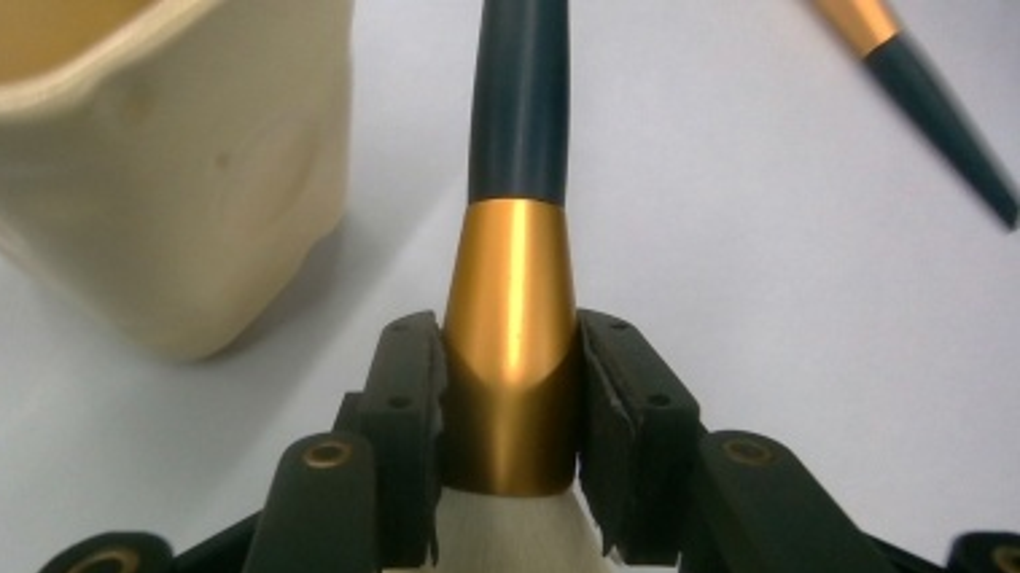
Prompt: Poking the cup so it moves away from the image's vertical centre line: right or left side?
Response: Right.

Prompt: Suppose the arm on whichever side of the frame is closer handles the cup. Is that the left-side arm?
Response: Yes.

